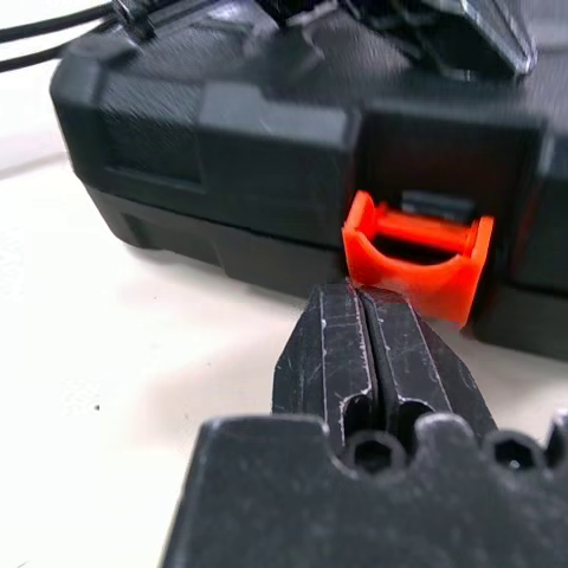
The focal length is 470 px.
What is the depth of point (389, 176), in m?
0.103
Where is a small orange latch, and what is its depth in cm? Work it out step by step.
Position in the image: (440, 290)
Edge pixels: (342, 232), (481, 273)
Size in the image = √((481 - 342)² + (273 - 232)²) = 145 px
True size ≈ 2.9 cm
Distance = focal length × true size / size in the image = 470 × 2.9 / 145 = 9.4 cm
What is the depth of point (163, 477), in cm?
9.8
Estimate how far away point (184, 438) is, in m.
0.104
